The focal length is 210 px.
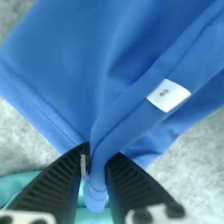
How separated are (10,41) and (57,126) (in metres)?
0.064

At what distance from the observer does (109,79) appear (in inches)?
5.41

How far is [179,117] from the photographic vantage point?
151mm

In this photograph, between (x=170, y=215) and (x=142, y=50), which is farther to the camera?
(x=142, y=50)

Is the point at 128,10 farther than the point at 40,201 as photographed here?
Yes

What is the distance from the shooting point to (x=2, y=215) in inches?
2.78

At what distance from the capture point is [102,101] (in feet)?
0.470

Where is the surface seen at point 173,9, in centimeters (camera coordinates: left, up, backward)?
(-3.6, 6.0, -12.6)

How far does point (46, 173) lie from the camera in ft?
0.322

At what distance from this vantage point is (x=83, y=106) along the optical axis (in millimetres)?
147

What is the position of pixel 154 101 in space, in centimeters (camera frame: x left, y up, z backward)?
(-2.2, 0.5, -10.8)

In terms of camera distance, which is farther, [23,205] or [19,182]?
[19,182]

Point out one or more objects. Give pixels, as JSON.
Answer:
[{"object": "small white label", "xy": [168, 94]}]

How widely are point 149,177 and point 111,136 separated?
1.18 inches

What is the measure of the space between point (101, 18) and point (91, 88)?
0.044m

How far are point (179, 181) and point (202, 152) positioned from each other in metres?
0.037

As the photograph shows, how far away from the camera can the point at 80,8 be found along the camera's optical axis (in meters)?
0.124

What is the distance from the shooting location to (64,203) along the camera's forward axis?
85 millimetres
